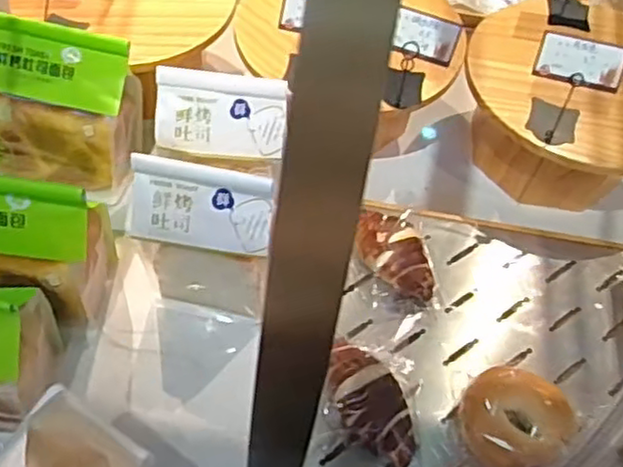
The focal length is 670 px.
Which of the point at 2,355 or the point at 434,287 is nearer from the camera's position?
the point at 2,355

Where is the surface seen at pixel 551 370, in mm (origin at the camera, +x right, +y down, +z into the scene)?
(245, 139, 718)

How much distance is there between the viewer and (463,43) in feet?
2.723

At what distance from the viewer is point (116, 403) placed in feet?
2.290

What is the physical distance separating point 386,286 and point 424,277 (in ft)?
0.135

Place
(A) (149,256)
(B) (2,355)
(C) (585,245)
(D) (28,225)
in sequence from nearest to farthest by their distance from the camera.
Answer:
(B) (2,355), (D) (28,225), (A) (149,256), (C) (585,245)

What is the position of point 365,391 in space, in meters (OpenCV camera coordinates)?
(0.049, 0.145, 0.643)

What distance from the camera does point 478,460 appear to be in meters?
0.646

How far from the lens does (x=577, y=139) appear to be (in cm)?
75.8

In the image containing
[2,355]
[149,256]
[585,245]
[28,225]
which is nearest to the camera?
[2,355]

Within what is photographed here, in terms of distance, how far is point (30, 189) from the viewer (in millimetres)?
620

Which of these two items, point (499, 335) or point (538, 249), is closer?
point (499, 335)

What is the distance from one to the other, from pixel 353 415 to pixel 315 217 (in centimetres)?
42.7

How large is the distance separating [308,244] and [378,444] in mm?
433

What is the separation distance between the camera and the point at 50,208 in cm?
62.6

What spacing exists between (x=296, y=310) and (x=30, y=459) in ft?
0.848

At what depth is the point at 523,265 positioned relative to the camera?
0.766 metres

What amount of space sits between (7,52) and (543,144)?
0.609 metres

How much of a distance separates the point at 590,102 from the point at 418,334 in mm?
349

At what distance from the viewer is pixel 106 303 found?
74.9 centimetres

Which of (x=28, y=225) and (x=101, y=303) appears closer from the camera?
(x=28, y=225)

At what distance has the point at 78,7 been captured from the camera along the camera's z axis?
2.668ft

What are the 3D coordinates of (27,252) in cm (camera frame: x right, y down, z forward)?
(-27.6, 1.8, 64.5)
